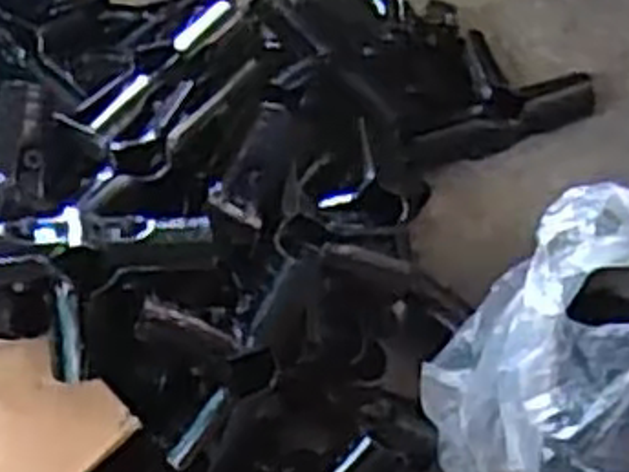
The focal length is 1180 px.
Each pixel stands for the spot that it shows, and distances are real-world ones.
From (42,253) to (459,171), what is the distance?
35.1 cm

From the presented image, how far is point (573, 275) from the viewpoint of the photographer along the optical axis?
646 mm

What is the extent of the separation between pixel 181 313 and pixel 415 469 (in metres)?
0.194

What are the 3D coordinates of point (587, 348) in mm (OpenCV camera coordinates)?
(139, 57, 621)

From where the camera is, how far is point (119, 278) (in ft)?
1.912

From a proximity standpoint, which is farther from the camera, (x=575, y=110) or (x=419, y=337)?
(x=575, y=110)

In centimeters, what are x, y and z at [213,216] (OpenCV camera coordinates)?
(-5.3, -1.0, 61.4)

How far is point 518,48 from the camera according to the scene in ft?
2.904

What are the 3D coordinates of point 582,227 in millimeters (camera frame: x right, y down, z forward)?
(146, -5, 661)

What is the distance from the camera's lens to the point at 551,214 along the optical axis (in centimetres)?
66.7

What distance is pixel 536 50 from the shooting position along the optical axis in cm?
88.3

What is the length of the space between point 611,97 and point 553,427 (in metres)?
0.327

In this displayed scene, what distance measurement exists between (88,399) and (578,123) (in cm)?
42.8

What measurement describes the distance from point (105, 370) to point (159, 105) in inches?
6.27

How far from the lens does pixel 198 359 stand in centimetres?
58.6

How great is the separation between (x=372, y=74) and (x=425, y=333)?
17.9cm

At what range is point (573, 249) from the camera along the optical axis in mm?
656

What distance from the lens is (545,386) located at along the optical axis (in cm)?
62.3

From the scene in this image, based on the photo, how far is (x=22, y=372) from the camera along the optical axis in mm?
590
